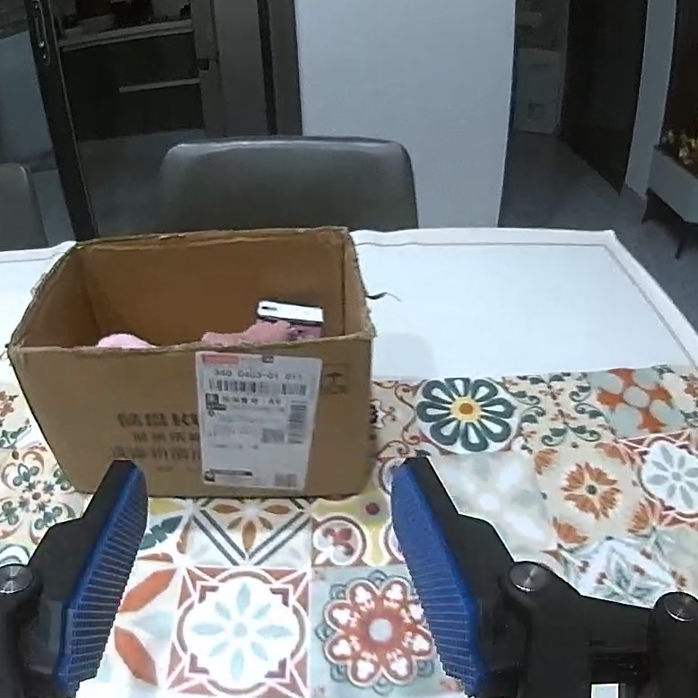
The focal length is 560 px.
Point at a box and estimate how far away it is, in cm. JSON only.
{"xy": [171, 287], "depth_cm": 45.8}
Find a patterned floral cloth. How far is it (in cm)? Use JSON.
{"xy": [625, 482], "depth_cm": 37.1}
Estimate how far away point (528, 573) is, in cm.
7.3
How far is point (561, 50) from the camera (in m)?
2.874
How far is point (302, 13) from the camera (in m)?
1.253
